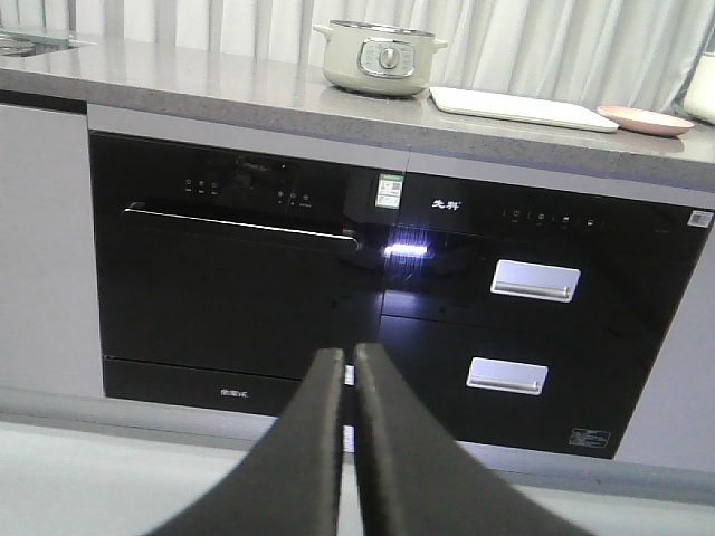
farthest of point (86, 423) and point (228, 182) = Point (86, 423).
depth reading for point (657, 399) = 4.0 ft.
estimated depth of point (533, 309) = 3.7 ft.
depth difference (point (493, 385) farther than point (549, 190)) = 0.6 ft.
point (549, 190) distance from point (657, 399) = 1.8 ft.
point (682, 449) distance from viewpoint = 4.2 ft.
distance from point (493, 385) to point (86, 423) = 3.1 ft.
